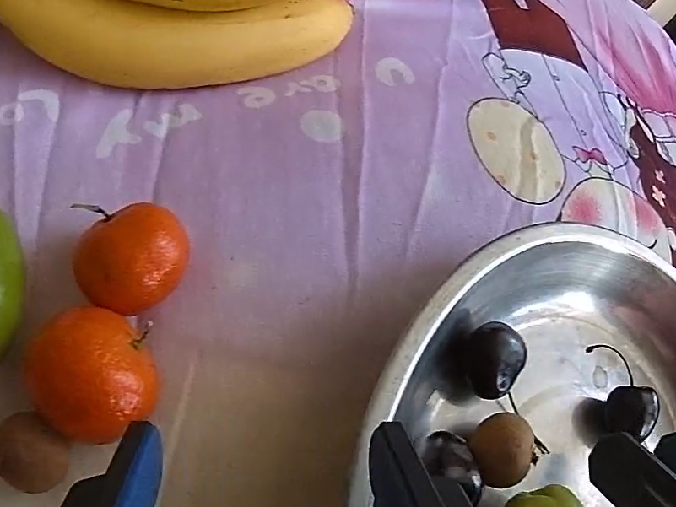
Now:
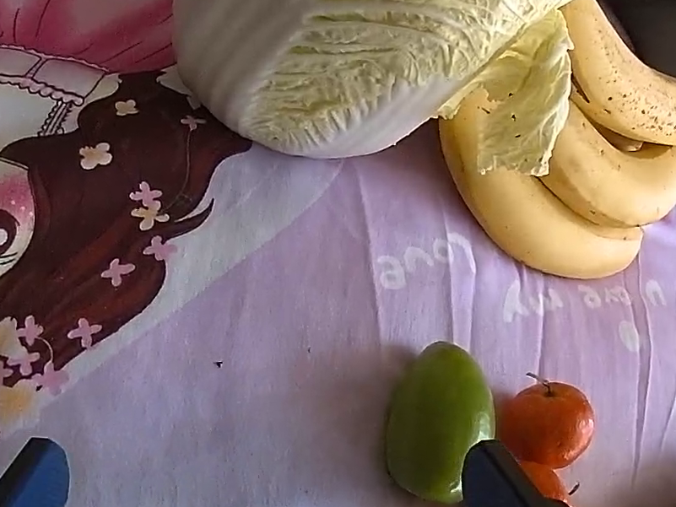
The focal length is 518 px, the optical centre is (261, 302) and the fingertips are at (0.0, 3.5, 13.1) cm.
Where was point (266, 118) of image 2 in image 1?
out of view
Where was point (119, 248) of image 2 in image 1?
out of view
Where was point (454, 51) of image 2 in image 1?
out of view
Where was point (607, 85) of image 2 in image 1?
out of view
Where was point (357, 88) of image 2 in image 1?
out of view
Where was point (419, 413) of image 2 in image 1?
out of view
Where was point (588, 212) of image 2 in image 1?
[178, 2]
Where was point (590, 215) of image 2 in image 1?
[188, 5]
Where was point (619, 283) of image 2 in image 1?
[322, 71]
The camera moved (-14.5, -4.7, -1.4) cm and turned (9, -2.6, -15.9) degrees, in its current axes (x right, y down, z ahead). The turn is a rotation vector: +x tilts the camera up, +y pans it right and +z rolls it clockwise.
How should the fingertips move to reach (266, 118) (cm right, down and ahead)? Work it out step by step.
Same point in image 1: out of view, so can't triangulate
Depth ~ 17.9 cm
Right of the camera ~ 0.2 cm
Down from the camera ~ -6.7 cm
Offset = (right, down, depth) - fingertips = (0.2, -6.7, 17.9) - (0.0, 3.5, 13.1) = (0.2, -10.2, 4.8) cm
If I closed now, would that point be between the fingertips? no
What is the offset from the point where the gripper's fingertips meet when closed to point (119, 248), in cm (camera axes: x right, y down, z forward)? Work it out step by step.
Same point in image 1: out of view, so can't triangulate
Depth ~ 17.4 cm
Right of the camera ~ -4.9 cm
Down from the camera ~ -1.9 cm
Offset = (right, down, depth) - fingertips = (-4.9, -1.9, 17.4) - (0.0, 3.5, 13.1) = (-4.9, -5.4, 4.3) cm
If I closed now, would that point be between the fingertips? no
